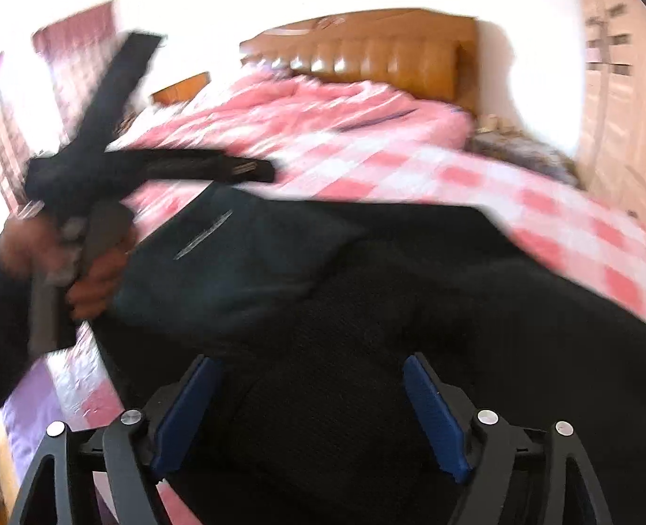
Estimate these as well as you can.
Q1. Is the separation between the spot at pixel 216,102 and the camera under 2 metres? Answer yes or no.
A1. Yes.

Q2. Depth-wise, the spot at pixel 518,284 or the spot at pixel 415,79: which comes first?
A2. In the comparison between the spot at pixel 518,284 and the spot at pixel 415,79, the closer to the camera is the spot at pixel 518,284.

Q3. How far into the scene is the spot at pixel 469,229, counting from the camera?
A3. The camera is separated from the spot at pixel 469,229 by 0.215 metres.

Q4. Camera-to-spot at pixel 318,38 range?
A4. The camera sees the spot at pixel 318,38 at a depth of 1.472 metres.

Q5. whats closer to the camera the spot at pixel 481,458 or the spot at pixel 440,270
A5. Measured from the camera, the closer of the spot at pixel 481,458 and the spot at pixel 440,270 is the spot at pixel 481,458.

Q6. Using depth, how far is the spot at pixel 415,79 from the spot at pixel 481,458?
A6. The Euclidean distance from the spot at pixel 415,79 to the spot at pixel 481,458 measures 1.675 metres.

